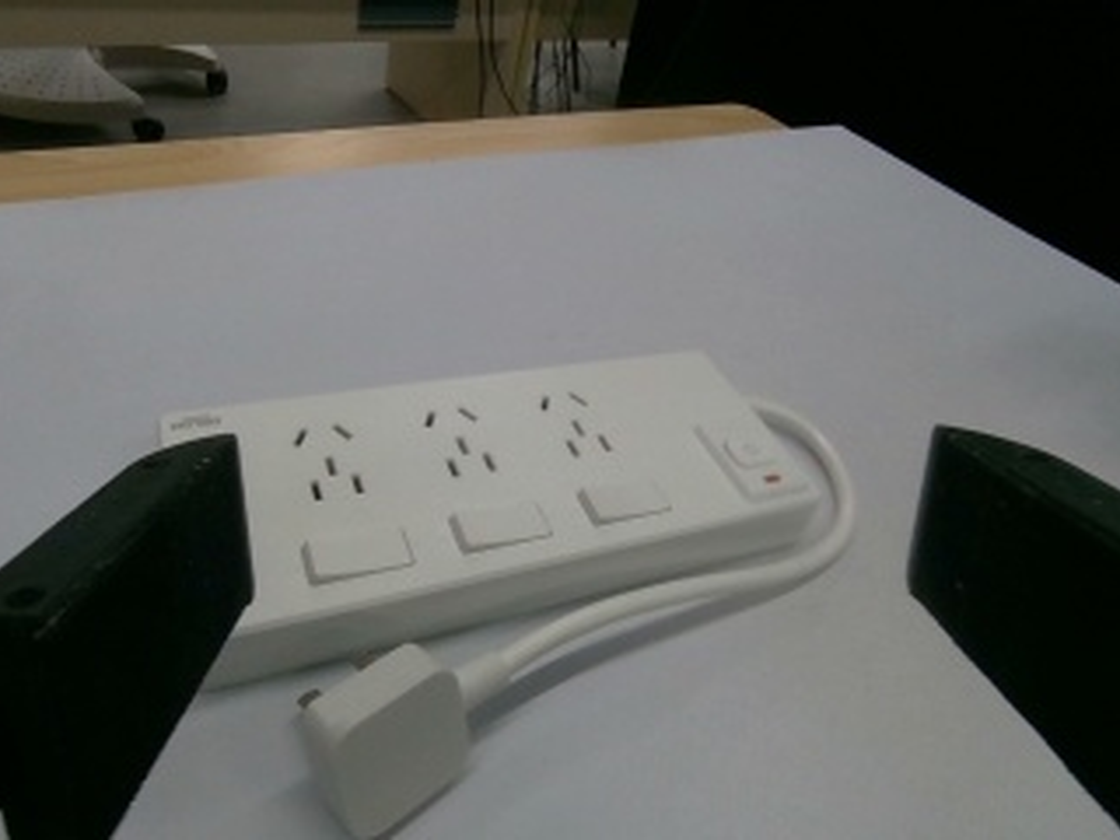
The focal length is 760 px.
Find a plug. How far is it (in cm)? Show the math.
Position in the image: (383, 726)
Edges: (315, 783), (460, 698)
Span in pixels = √((460 - 315)² + (783 - 698)²) = 168 px
True span ≈ 3.8 cm
Depth = focal length × true span / span in pixels = 760 × 3.8 / 168 = 17.2 cm
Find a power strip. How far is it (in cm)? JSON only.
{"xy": [477, 498], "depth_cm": 23.8}
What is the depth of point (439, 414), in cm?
26.3
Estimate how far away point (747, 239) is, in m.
0.464
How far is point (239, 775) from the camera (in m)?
0.190
